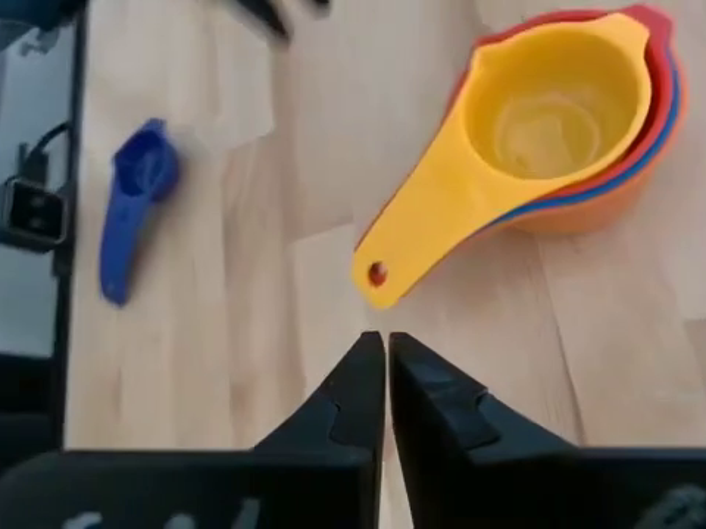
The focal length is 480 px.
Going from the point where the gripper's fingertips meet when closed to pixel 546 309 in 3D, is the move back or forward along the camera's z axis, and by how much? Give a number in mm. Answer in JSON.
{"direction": "forward", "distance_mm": 109}

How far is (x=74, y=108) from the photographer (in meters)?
0.42

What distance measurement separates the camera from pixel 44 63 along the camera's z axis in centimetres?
207.2

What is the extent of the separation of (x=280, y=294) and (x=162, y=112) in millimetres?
193

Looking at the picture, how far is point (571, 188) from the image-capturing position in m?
0.17

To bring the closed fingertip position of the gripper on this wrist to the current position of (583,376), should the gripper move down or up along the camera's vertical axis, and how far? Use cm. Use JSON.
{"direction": "down", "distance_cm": 2.9}

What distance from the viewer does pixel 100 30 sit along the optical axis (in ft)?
1.42

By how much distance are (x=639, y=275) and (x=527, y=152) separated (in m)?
0.07

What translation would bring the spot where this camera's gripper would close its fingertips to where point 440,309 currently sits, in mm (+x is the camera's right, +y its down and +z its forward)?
(35, 3, 130)

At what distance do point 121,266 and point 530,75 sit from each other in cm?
28.0

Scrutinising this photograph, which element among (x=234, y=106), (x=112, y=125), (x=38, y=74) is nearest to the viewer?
(x=234, y=106)

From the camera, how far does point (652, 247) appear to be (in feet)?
0.68

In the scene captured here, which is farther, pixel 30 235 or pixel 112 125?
pixel 112 125

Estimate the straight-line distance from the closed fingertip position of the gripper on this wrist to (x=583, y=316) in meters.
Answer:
0.14

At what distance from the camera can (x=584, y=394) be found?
204 mm

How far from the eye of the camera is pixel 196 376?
29.5 centimetres

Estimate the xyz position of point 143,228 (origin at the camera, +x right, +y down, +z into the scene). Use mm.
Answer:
(-154, -26, 345)

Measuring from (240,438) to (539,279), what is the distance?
18.4cm

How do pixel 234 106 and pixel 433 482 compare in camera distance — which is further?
pixel 234 106

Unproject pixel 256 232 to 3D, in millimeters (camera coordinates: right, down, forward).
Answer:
(-61, -20, 301)

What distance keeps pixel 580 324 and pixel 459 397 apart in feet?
0.53

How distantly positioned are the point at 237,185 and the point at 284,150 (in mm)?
40

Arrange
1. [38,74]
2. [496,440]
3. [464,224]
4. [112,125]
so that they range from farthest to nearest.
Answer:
[38,74], [112,125], [464,224], [496,440]

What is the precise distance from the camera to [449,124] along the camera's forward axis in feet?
0.62

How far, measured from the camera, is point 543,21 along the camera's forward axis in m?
0.19

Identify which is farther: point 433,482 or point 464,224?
point 464,224

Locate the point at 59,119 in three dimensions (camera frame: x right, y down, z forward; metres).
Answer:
(-0.263, -0.130, 0.419)
